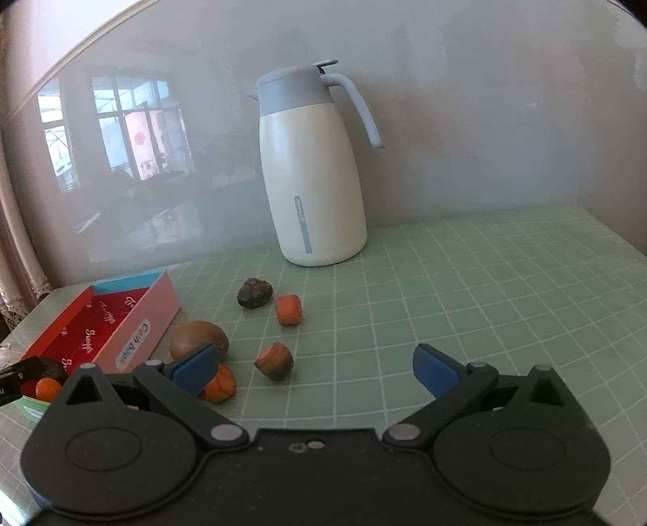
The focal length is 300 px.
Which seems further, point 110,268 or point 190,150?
point 110,268

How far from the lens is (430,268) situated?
0.35 metres

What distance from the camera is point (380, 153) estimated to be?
45.3 centimetres

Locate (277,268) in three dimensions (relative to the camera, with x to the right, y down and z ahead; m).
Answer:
(-0.058, -0.010, 0.436)

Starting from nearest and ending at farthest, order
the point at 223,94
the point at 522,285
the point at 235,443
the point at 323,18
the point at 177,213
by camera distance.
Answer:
the point at 235,443, the point at 522,285, the point at 323,18, the point at 223,94, the point at 177,213

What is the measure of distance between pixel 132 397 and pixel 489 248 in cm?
41.7

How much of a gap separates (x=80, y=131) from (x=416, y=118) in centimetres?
67.8

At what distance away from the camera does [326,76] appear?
0.32m

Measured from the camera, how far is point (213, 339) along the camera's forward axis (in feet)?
0.85

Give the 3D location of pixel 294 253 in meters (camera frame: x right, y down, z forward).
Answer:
(-0.031, -0.030, 0.413)

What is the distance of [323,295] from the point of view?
0.35 metres

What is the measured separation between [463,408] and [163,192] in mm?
587

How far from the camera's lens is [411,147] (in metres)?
0.44

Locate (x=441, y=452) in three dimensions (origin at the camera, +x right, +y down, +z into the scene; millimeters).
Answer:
(24, 35, 48)

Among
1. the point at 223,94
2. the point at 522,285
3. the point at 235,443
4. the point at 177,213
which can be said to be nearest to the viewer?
the point at 235,443

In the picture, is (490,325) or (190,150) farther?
(190,150)

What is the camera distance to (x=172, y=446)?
48 millimetres

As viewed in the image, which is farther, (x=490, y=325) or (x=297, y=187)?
(x=297, y=187)

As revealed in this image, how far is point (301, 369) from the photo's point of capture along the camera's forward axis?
0.25 metres

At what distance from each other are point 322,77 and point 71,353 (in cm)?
50.7

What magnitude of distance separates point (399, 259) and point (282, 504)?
0.37m

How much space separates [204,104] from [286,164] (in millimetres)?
230

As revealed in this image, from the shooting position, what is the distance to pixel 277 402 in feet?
0.74
